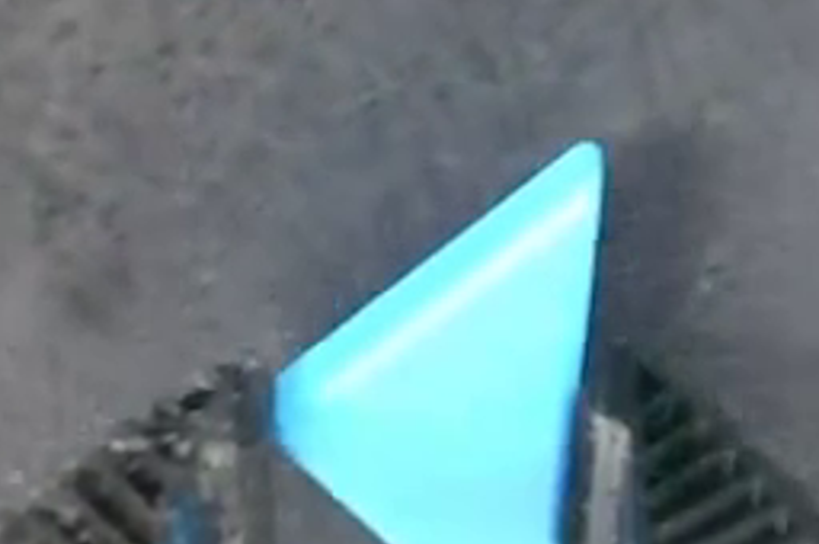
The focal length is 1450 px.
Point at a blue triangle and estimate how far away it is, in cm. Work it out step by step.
Pixel: (430, 414)
Edges: (284, 376), (573, 410)
Size in pixels = √((573 - 284)² + (410 - 376)²) = 291 px
True size ≈ 2.4 cm
Distance from the camera = focal length × true size / size in pixels = 1450 × 2.4 / 291 = 12.0 cm
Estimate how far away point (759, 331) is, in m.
0.129
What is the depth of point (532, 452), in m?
0.120
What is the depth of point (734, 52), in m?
0.117
